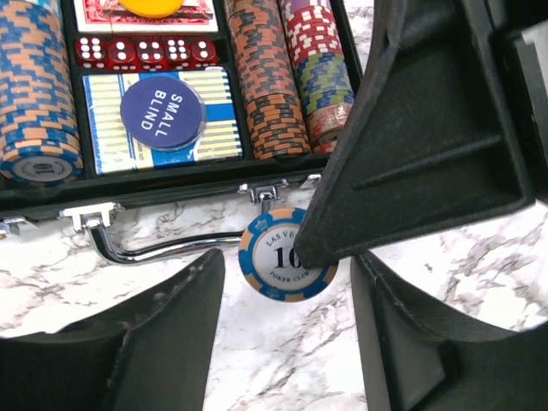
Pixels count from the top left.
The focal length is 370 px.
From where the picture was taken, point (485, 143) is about 10.7 centimeters away.
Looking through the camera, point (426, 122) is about 11.5 centimeters away.
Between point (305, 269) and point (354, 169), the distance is 4.6 centimeters.
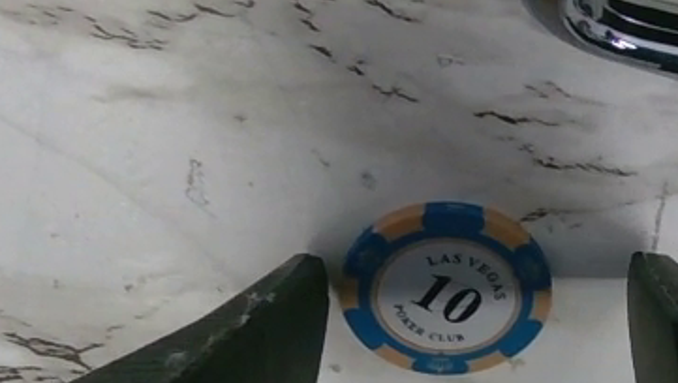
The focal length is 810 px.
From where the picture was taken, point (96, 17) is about 13.6 centimeters away.
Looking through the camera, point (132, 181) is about 15.1 centimeters away.
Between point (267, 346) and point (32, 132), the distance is 6.2 centimeters.
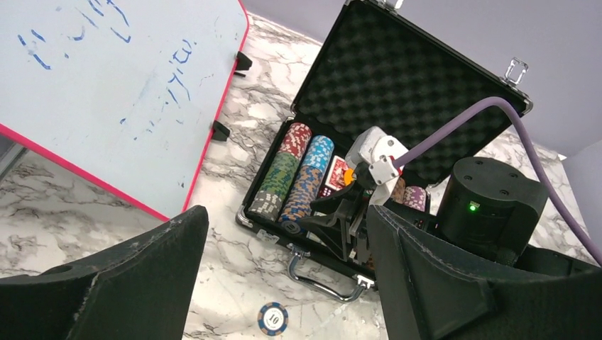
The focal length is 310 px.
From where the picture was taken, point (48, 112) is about 25.5 centimeters away.
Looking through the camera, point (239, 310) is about 38.6 centimeters away.
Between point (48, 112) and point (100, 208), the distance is 16.3 centimeters.
